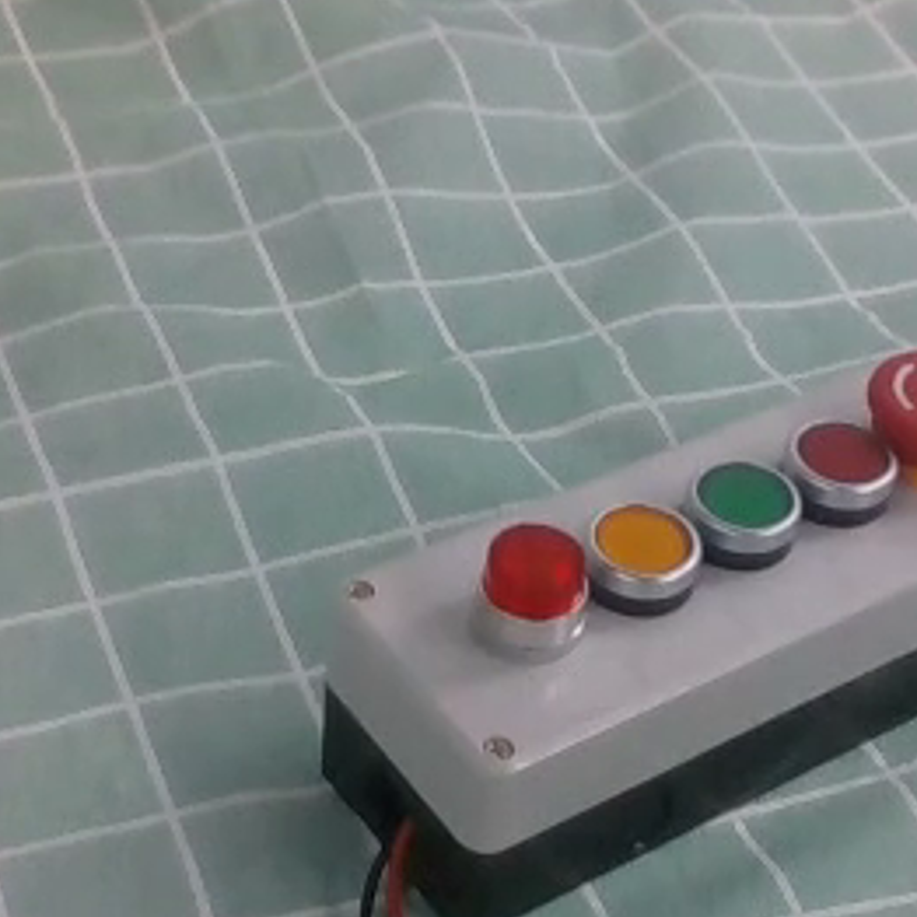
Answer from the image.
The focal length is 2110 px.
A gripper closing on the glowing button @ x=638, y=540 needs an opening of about 2.5 cm.
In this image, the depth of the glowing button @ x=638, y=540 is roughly 51.2 cm.
